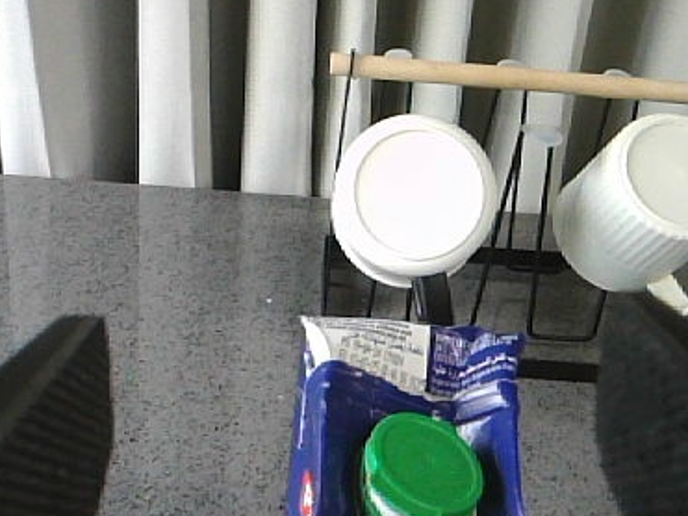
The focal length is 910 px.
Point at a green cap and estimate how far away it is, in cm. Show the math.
Location: (423, 477)
Edges: (362, 480), (483, 480)
Span in pixels = 483 − 362 = 121 px
True span ≈ 3.0 cm
Depth = focal length × true span / span in pixels = 910 × 3.0 / 121 = 22.6 cm
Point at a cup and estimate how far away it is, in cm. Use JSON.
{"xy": [659, 199], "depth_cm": 48.4}
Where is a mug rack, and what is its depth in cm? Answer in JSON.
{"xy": [427, 301], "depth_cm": 48.8}
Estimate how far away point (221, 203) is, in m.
0.717
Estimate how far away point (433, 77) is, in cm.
53.7
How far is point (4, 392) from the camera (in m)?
0.089
